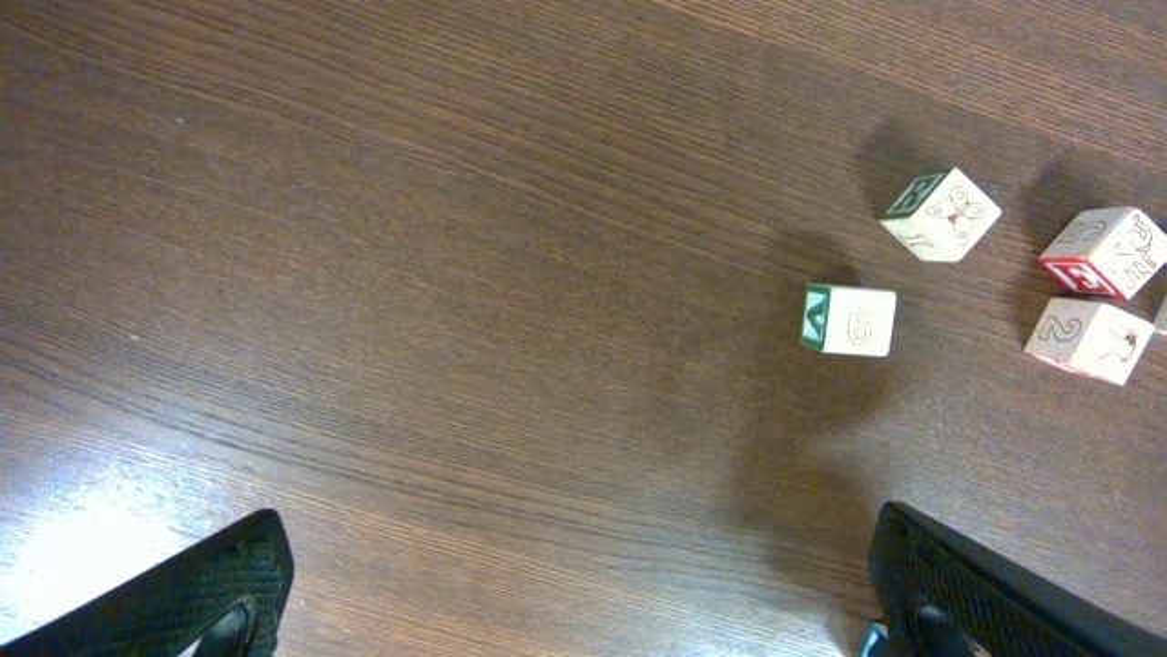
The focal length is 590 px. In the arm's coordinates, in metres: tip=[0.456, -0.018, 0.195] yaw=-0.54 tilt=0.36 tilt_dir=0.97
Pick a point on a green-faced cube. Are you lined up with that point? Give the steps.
Green-faced cube: pixel (941, 216)
Where the gripper would land: (573, 358)
Gap right in the picture ≈ 0.163 m
Gap up in the picture ≈ 0.071 m
Picture right, in the arm's axes = (cos(yaw), sin(yaw)) = (cos(-0.54), sin(-0.54)) = (0.858, -0.514)
Picture up, in the arm's axes = (-sin(yaw), cos(yaw)) = (0.514, 0.858)
Move = gap right × picture right + gap up × picture up = 0.163 × (0.858, -0.514) + 0.071 × (0.514, 0.858) = (0.176, -0.023) m
New position = tip + move = (0.456, -0.018) + (0.176, -0.023) = (0.632, -0.041) m
Distance to move = √(0.176² + (-0.023)²) = 0.177 m
Lined up (within 0.02 m)? 0.177 ≥ 0.02, so no
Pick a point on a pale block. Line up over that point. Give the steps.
Pale block: pixel (1087, 338)
Where the gripper would land: (573, 358)
Gap right in the picture ≈ 0.239 m
Gap up in the picture ≈ 0.016 m
Picture right, in the arm's axes = (cos(yaw), sin(yaw)) = (cos(-0.54), sin(-0.54)) = (0.858, -0.514)
Picture up, in the arm's axes = (-sin(yaw), cos(yaw)) = (0.514, 0.858)
Move = gap right × picture right + gap up × picture up = 0.239 × (0.858, -0.514) + 0.016 × (0.514, 0.858) = (0.213, -0.109) m
New position = tip + move = (0.456, -0.018) + (0.213, -0.109) = (0.669, -0.127) m
Distance to move = √(0.213² + (-0.109)²) = 0.239 m
Already lined up (within 0.02 m)? 0.239 ≥ 0.02, so no
